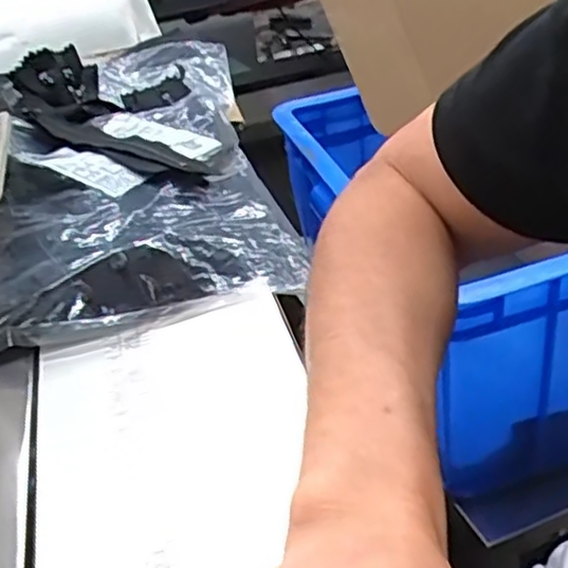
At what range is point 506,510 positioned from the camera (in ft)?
1.868

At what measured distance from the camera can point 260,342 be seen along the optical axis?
40.1 centimetres

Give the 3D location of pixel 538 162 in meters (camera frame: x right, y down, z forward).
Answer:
(0.098, -0.047, 0.288)

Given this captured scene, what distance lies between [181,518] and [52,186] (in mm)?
196

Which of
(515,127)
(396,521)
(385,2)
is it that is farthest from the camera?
(385,2)

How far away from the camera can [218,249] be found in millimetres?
395

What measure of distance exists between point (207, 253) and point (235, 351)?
5.4 centimetres

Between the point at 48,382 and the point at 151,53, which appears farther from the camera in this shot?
the point at 151,53

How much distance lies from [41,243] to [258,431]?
15.2 centimetres

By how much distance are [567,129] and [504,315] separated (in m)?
0.222

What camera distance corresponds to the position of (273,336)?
401 mm

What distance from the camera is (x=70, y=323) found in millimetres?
368

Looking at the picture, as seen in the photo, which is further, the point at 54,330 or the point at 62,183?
the point at 62,183

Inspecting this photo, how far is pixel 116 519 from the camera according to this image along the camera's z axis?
0.401 metres

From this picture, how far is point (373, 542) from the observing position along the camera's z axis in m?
0.211

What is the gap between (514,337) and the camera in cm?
49.9

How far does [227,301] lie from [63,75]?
265mm

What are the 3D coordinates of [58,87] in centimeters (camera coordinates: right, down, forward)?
(-16.3, -14.3, 54.6)

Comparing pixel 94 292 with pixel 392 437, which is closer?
pixel 392 437

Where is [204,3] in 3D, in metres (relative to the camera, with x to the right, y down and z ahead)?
(-0.099, -0.349, 0.933)

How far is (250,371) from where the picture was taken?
0.405 m

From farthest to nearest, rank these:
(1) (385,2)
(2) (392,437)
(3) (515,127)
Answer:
(1) (385,2) → (3) (515,127) → (2) (392,437)

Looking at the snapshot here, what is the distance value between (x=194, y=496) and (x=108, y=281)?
0.417 ft
